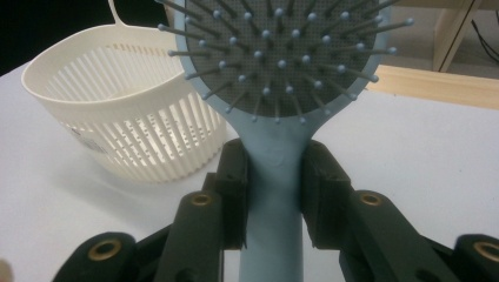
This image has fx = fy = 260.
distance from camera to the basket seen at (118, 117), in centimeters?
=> Roughly 17.2 cm
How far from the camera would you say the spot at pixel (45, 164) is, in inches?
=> Roughly 11.0 in
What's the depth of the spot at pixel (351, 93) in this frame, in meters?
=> Roughly 0.075 m
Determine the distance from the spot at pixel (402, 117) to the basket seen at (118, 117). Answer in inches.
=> Roughly 10.5 in
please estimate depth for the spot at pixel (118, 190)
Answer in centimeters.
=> Roughly 24.0 cm
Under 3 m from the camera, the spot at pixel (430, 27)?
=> Yes
